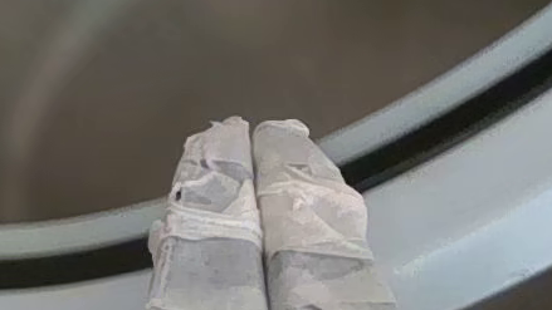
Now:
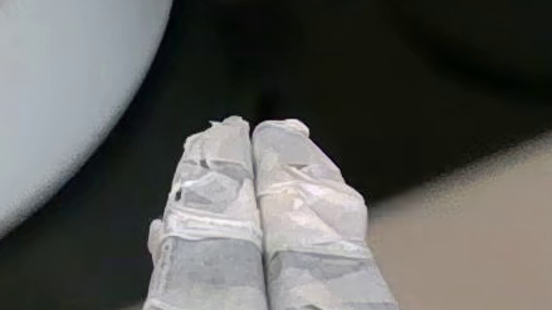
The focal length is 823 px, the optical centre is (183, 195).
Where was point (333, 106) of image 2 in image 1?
out of view
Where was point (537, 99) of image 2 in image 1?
out of view
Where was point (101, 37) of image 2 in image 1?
out of view
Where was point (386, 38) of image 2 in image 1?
out of view
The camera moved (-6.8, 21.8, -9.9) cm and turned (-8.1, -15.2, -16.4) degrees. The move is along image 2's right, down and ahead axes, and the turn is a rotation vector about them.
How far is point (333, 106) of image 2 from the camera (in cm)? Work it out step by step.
In image 1: out of view, so can't triangulate
Estimated depth: about 36.6 cm
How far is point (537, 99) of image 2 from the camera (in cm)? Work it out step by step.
In image 1: out of view, so can't triangulate
Estimated depth: about 32.6 cm
